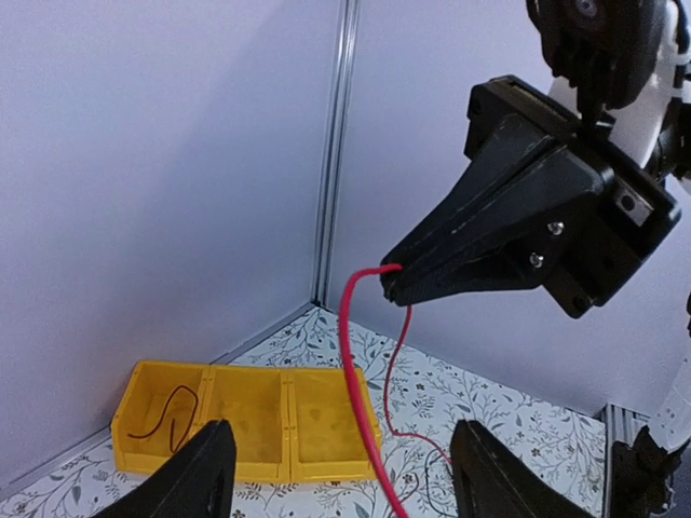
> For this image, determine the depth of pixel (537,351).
Approx. 67.1cm
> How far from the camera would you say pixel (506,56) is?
Approx. 54.6cm
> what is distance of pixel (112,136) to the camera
Approx. 38.1cm
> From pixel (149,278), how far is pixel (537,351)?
Approx. 73.0cm
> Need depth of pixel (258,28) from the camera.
Approx. 50.7cm
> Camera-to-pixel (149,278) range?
Approx. 49.7cm
